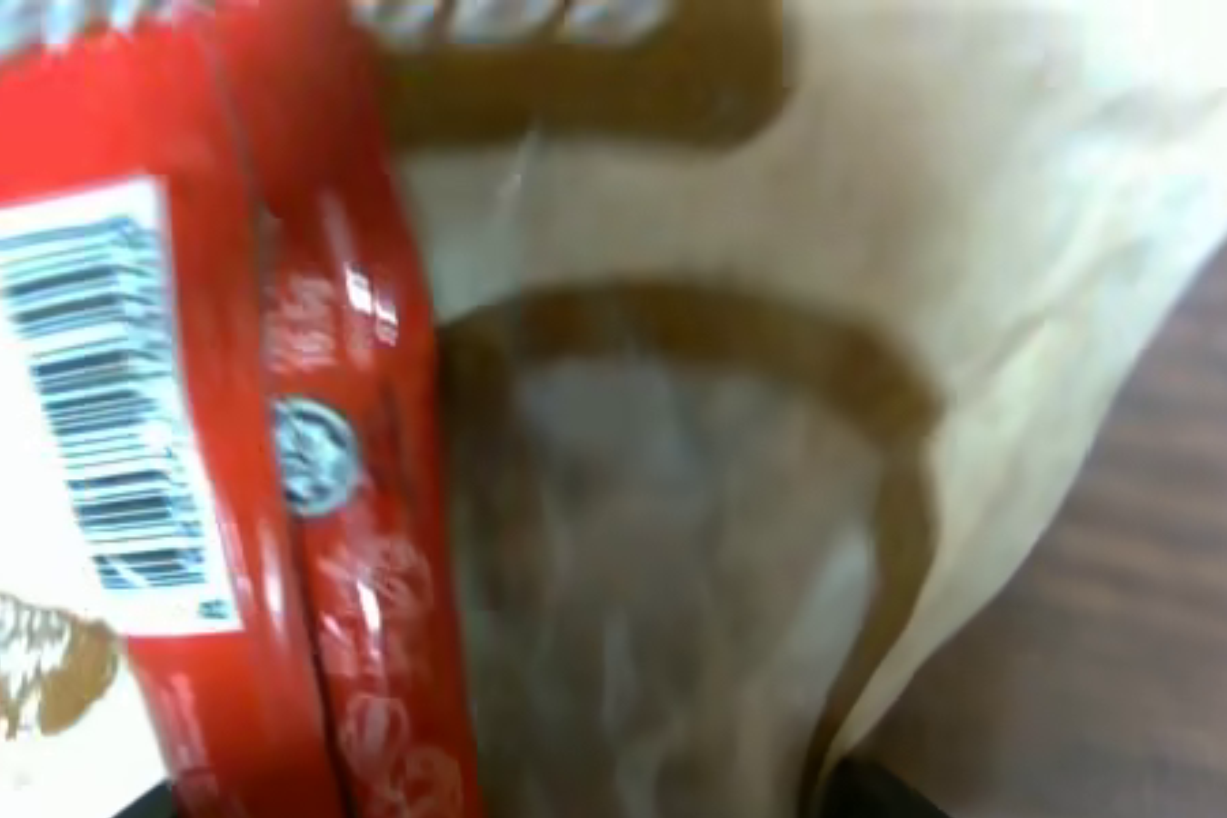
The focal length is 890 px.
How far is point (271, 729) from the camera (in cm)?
6.8
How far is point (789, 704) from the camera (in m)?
0.085
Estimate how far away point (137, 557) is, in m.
0.067
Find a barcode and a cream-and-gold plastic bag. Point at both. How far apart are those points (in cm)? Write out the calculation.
Barcode: pixel (80, 257), depth ≈ 6.3 cm
Cream-and-gold plastic bag: pixel (822, 227), depth ≈ 7.9 cm
Offset in the image plane ≈ 5.9 cm
Depth offset = 7.9 - 6.3 = 1.6 cm
Distance = sqrt(offset in the image plane^2 + depth offset^2) = sqrt(5.9^2 + 1.6^2) = 6.1 cm
